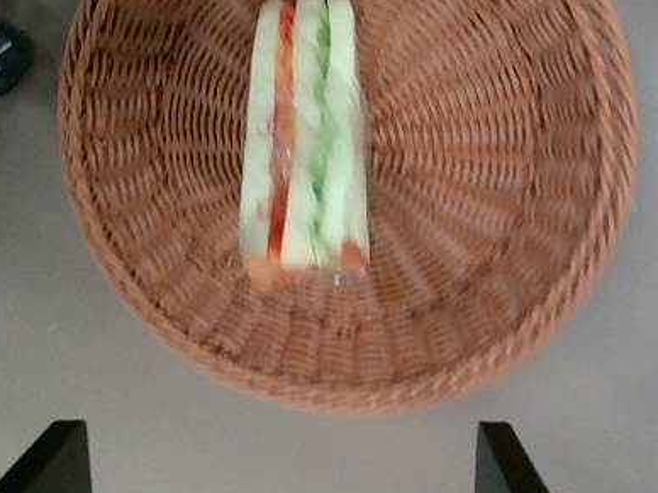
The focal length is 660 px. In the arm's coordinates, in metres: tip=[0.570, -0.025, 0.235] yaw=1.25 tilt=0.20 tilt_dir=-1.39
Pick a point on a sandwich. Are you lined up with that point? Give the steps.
Sandwich: at (306, 138)
Going straight down, the gripper lands at: (359, 265)
Gap right in the image ≈ -0.029 m
Gap up in the image ≈ 0.052 m
Image right, in the arm's axes = (cos(yaw), sin(yaw)) = (cos(1.25), sin(1.25)) = (0.315, 0.949)
Image up, in the arm's axes = (-sin(yaw), cos(yaw)) = (-0.949, 0.315)
Move = gap right × image right + gap up × image up = -0.029 × (0.315, 0.949) + 0.052 × (-0.949, 0.315) = (-0.058, -0.011) m
Goal = tip + move = (0.570, -0.025) + (-0.058, -0.011) = (0.512, -0.036) m
Distance to move = √((-0.058)² + (-0.011)²) = 0.059 m
Lined up (within 0.02 m)? 0.059 ≥ 0.02, so no
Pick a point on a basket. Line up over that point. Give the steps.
Basket: at (501, 110)
Going straight down, the gripper lands at: (359, 265)
Gap right in the image ≈ 0.062 m
Gap up in the image ≈ 0.057 m
Image right, in the arm's axes = (cos(yaw), sin(yaw)) = (cos(1.25), sin(1.25)) = (0.315, 0.949)
Image up, in the arm's axes = (-sin(yaw), cos(yaw)) = (-0.949, 0.315)
Move = gap right × image right + gap up × image up = 0.062 × (0.315, 0.949) + 0.057 × (-0.949, 0.315) = (-0.035, 0.077) m
Goal = tip + move = (0.570, -0.025) + (-0.035, 0.077) = (0.535, 0.052) m
Distance to move = √((-0.035)² + 0.077²) = 0.085 m
Lined up already (within 0.02 m)? 0.085 ≥ 0.02, so no
